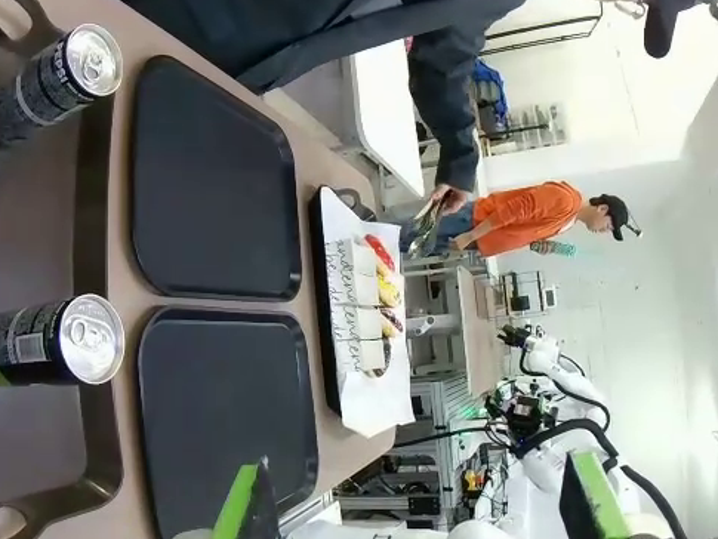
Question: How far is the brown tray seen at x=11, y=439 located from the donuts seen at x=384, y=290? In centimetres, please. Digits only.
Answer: 77.6

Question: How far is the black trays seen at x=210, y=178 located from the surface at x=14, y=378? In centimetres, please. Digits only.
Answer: 37.5

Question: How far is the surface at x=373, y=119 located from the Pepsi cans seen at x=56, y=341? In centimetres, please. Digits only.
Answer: 117.7

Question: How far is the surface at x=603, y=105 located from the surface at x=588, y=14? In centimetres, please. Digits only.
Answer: 82.5

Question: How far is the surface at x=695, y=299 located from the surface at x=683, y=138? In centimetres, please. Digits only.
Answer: 142.4

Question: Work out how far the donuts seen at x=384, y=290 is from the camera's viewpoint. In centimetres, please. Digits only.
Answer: 103.3

